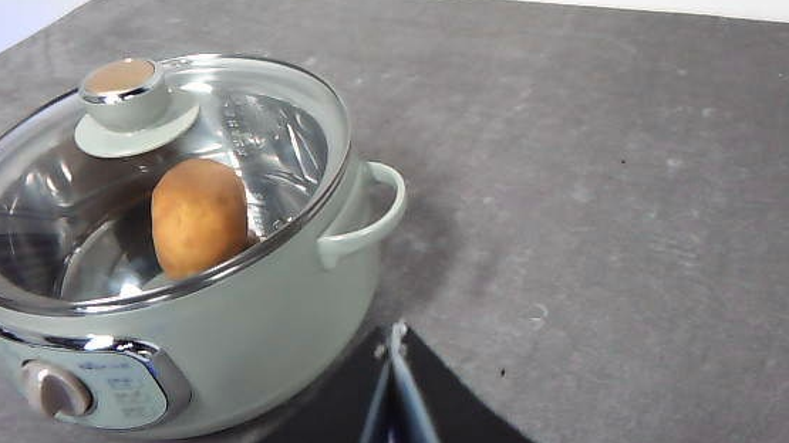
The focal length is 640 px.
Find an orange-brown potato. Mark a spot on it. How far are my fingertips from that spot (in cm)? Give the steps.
Where the fingertips would meet: at (391, 341), depth ≈ 13.4 cm
Orange-brown potato: at (198, 217), depth ≈ 39.6 cm
Ahead = object depth - fingertip depth = 39.6 - 13.4 = 26.2 cm
Right of the fingertips ≈ -12.0 cm
Down from the fingertips ≈ -2.6 cm
Distance = √(ahead² + right² + down²) = √(26.2² + (-12.0)² + (-2.6)²) = 28.9 cm
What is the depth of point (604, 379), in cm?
39.7
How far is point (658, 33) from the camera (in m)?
0.70
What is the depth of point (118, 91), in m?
0.34
